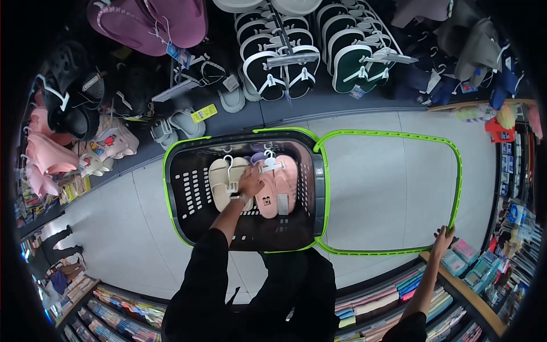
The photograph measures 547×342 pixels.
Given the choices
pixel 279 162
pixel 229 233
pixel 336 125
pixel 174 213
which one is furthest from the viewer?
pixel 336 125

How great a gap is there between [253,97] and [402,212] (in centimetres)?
116.7

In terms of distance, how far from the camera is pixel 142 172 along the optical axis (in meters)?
0.888

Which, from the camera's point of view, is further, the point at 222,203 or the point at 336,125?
the point at 336,125

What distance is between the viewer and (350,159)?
91.8cm

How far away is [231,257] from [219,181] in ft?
1.871

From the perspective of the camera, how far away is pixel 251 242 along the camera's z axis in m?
0.719

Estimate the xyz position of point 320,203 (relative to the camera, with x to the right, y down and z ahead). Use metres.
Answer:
(0.108, 0.058, 0.479)

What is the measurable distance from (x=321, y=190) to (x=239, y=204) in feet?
0.792

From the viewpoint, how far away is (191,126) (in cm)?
67.3

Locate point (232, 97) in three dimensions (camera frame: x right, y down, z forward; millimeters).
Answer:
(-210, -359, 654)

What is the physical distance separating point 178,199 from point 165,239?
2.569 ft

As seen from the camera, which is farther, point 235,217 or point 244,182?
point 244,182

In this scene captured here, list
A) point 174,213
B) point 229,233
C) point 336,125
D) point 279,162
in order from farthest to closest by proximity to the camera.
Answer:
point 336,125 > point 279,162 > point 174,213 > point 229,233

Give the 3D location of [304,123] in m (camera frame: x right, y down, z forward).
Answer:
(0.118, -0.302, 0.860)

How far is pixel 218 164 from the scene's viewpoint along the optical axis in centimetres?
74.2

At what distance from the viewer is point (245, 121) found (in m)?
0.732

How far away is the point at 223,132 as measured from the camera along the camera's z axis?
747 mm

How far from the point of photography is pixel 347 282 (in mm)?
1054

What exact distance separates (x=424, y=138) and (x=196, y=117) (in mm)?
844

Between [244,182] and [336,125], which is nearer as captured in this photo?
[244,182]

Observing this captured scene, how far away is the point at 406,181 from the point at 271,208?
35.55 inches

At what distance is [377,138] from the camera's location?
0.915 m
